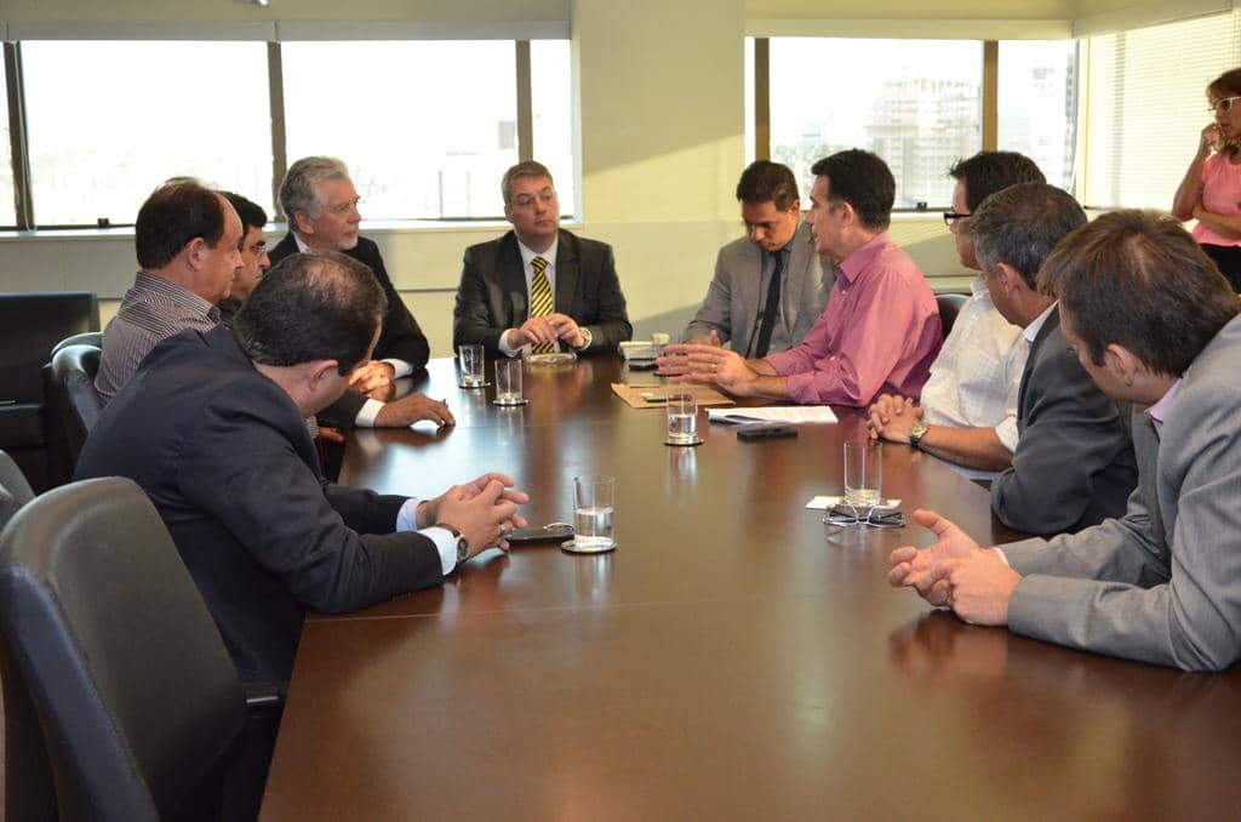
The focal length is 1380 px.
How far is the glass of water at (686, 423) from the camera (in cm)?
334.6
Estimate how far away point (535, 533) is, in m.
2.439
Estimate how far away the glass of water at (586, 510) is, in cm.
235.9
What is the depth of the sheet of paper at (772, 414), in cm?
368.0
